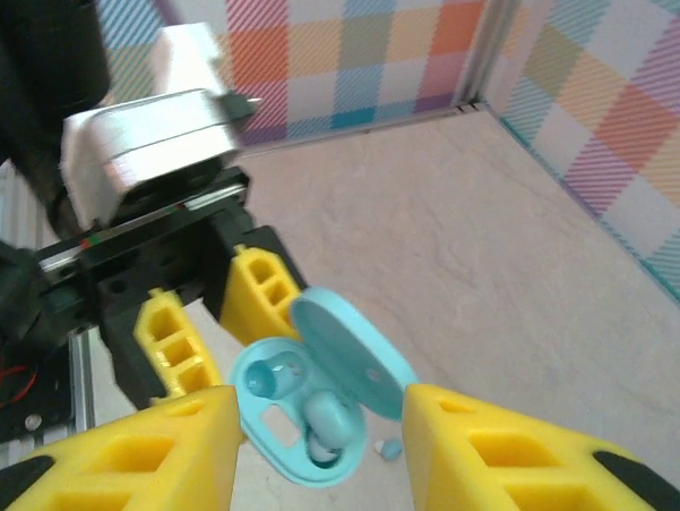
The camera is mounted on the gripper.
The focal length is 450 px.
[INFO] the loose bud at x=387, y=449 offset above or below gripper aim (wrist camera) (centimetres): 30.4 down
[INFO] the loose bud at x=387, y=449 offset left or right of the jaws (centimetres): 7.0 right
[INFO] remaining fingertip advance to the loose bud at x=387, y=449 (centimetres): 23.3
